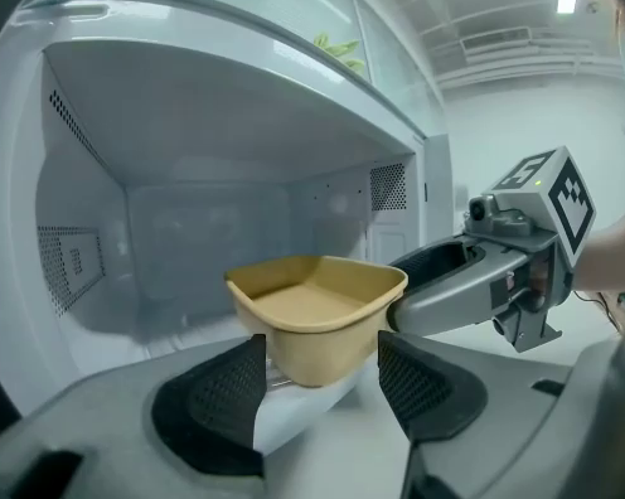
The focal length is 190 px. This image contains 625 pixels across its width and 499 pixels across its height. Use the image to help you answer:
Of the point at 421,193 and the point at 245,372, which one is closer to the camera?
the point at 245,372

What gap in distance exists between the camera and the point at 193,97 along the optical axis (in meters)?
0.075

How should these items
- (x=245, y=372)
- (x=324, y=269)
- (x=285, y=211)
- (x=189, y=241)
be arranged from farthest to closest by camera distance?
(x=285, y=211) → (x=189, y=241) → (x=324, y=269) → (x=245, y=372)

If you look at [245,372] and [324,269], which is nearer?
[245,372]

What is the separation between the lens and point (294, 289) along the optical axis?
6.84 inches

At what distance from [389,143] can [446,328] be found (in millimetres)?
164

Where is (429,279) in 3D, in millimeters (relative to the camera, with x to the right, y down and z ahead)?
(115, 30, 170)

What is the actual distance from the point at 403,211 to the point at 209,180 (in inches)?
11.37

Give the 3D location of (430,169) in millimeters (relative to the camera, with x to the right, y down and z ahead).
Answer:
(149, -101, 204)

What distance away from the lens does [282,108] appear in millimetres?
100

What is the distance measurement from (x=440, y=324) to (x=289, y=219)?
0.337m

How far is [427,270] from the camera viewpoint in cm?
16.8

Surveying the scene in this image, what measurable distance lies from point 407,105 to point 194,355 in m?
1.461

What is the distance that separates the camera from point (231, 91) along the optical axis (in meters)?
0.076

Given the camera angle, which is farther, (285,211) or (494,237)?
(285,211)

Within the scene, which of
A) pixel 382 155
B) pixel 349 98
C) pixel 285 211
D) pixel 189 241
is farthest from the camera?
pixel 285 211

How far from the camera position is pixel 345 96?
99mm

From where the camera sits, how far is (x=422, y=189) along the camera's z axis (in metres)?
0.203

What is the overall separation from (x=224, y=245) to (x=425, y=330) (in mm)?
312

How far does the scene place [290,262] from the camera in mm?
183

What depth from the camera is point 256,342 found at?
0.084 m

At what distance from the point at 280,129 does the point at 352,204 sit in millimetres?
159

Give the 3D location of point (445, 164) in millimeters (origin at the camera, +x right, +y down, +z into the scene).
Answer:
(166, -106, 193)
